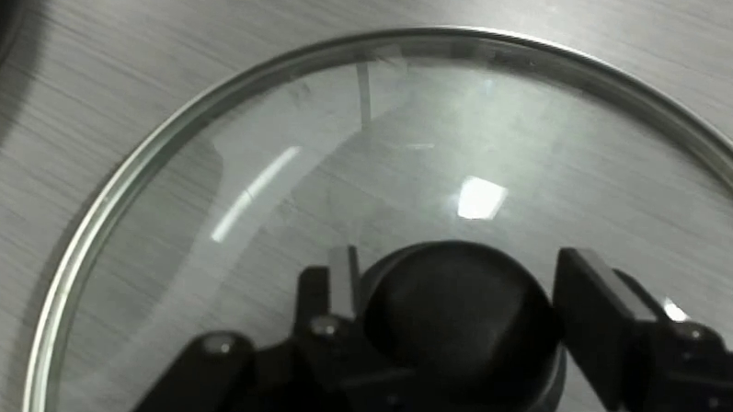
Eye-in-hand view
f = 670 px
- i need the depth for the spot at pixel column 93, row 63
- 0.272 m.
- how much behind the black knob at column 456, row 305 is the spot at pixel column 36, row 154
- 0.095 m.
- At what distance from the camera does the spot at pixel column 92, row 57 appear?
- 0.274 m.
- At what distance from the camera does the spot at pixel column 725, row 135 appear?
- 0.240 m.
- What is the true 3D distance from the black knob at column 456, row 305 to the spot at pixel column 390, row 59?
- 0.130 m.
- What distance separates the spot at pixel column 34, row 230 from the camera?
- 0.244 m.
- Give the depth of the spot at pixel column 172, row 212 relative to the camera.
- 0.243 m.
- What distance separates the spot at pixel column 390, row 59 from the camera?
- 0.263 m.
